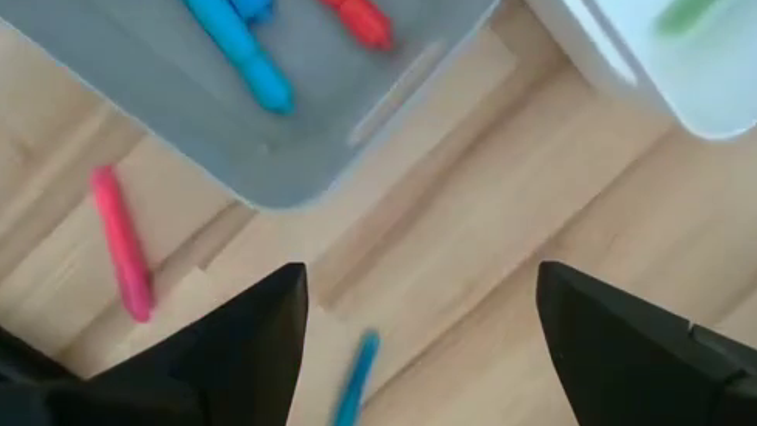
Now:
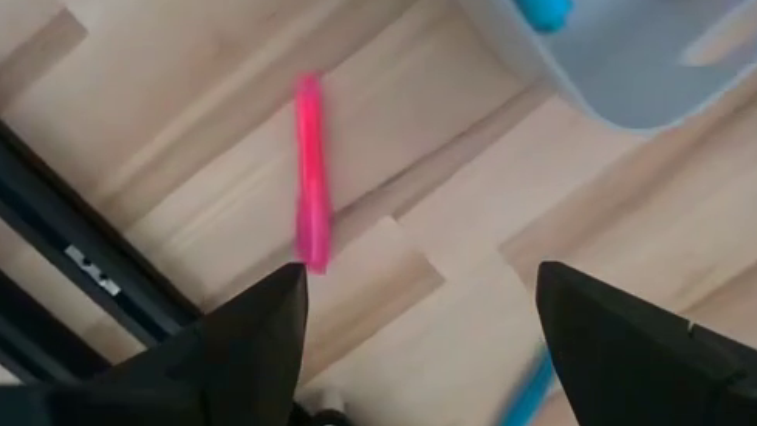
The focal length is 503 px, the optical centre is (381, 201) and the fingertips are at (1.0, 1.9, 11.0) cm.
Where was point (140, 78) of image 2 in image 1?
out of view
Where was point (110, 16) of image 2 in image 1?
out of view
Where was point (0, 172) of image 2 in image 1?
out of view
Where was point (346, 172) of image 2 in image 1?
[153, 237]
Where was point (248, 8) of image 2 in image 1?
[40, 122]
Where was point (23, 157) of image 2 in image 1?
out of view
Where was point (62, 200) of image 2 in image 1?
out of view
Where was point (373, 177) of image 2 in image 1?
[176, 239]
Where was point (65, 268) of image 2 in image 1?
out of view
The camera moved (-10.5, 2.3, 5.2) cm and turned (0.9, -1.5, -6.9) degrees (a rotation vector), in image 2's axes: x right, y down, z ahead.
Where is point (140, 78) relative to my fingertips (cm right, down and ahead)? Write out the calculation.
Match in image 1: out of view, so can't triangulate
Depth ≈ 20.9 cm
Right of the camera = (x - centre x) · depth / focal length = (140 - 381) · 20.9 / 503 = -10.0 cm
Down from the camera = (y - centre y) · depth / focal length = (78 - 201) · 20.9 / 503 = -5.1 cm
Offset = (right, down, depth) - fingertips = (-10.0, -5.1, 20.9) - (1.0, 1.9, 11.0) = (-11.0, -7.0, 9.9) cm
Would closing now pinch that exact spot? no
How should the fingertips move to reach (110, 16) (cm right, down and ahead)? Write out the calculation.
Match in image 1: out of view, so can't triangulate
Depth ≈ 20.1 cm
Right of the camera ≈ -11.0 cm
Down from the camera ≈ -7.5 cm
Offset = (right, down, depth) - fingertips = (-11.0, -7.5, 20.1) - (1.0, 1.9, 11.0) = (-12.0, -9.4, 9.1) cm
Would closing now pinch that exact spot? no
